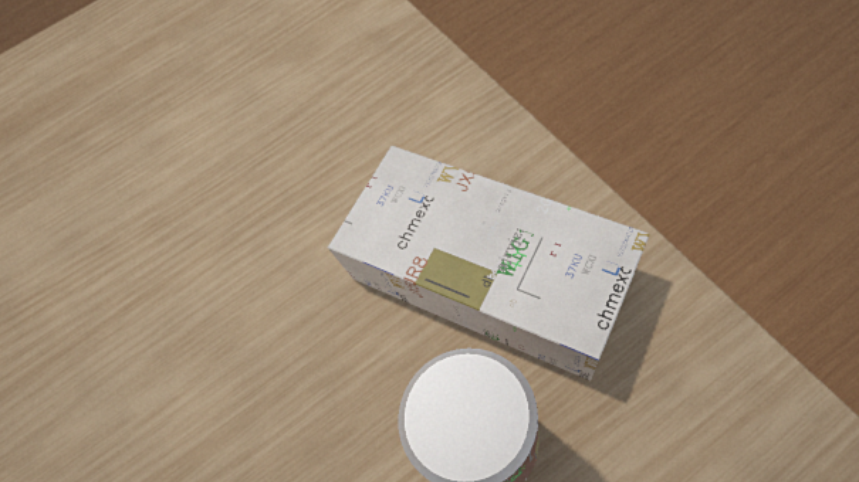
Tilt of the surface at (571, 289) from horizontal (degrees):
0
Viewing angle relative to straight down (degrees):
30
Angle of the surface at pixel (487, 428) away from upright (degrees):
90
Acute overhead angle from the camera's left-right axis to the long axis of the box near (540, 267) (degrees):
28
